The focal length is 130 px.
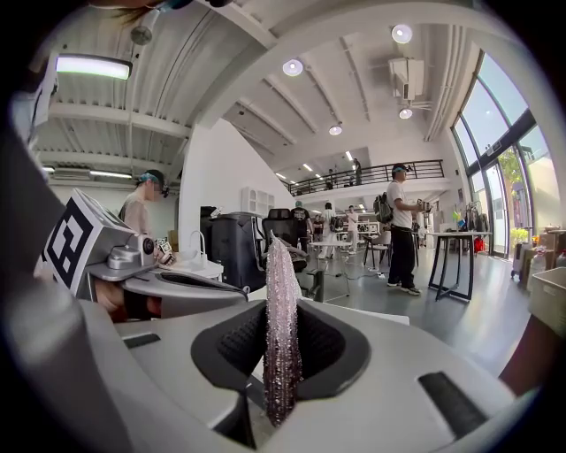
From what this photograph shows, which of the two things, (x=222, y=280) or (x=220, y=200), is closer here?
(x=222, y=280)

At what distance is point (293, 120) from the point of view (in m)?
5.164

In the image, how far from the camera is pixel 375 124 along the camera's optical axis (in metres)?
4.496

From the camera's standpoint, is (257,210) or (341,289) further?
(257,210)

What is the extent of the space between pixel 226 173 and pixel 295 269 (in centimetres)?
257.0

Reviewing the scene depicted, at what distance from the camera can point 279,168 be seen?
7026 mm

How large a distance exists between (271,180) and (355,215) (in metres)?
2.896

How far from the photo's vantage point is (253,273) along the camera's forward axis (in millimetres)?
1666

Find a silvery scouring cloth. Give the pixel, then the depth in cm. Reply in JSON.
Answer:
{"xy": [280, 302], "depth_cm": 8.2}

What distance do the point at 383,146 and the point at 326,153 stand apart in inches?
105.02

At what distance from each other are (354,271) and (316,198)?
15.420 ft

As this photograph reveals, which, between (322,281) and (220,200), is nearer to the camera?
(322,281)

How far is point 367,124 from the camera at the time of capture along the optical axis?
471.6 centimetres

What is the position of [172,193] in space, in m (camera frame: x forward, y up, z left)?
(3.276, 1.080, 3.413)

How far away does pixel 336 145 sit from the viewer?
562.7 centimetres

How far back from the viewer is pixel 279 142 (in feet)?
20.688

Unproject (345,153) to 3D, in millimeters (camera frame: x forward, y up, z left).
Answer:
(5860, 3801, -3078)

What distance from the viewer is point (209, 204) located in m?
2.409
